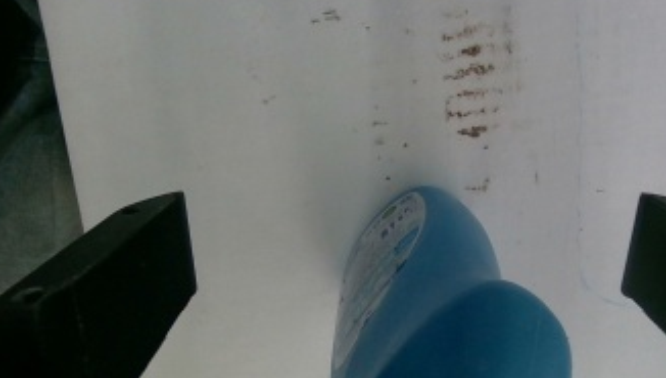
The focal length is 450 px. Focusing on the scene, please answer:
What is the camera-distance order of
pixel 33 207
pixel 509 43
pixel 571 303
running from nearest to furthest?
1. pixel 509 43
2. pixel 571 303
3. pixel 33 207

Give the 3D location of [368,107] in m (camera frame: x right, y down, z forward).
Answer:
(0.021, -0.047, 0.254)

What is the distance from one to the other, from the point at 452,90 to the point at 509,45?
1.58 inches

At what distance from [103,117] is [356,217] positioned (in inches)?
6.25

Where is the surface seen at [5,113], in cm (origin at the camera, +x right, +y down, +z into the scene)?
(-25.7, -6.0, 36.5)

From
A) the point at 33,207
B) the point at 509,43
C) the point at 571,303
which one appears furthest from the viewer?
the point at 33,207

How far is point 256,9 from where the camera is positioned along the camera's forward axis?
0.248m

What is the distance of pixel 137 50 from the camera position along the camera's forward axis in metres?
0.258

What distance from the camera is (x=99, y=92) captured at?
0.866ft

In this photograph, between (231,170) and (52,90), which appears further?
(52,90)

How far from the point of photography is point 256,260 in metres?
0.277

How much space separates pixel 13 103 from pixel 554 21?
0.398 metres

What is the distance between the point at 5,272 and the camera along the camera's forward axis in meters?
0.374

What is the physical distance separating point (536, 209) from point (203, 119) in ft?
0.668

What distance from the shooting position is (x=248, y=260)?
278 millimetres

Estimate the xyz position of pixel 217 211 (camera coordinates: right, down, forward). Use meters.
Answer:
(-0.069, 0.013, 0.273)

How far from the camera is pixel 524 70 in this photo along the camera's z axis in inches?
9.55

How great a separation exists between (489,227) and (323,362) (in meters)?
0.135

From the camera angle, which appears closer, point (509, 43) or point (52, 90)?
point (509, 43)

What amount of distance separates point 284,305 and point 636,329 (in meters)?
0.223

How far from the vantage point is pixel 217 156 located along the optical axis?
0.874ft

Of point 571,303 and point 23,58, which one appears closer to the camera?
point 571,303

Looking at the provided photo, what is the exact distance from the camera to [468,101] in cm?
24.9
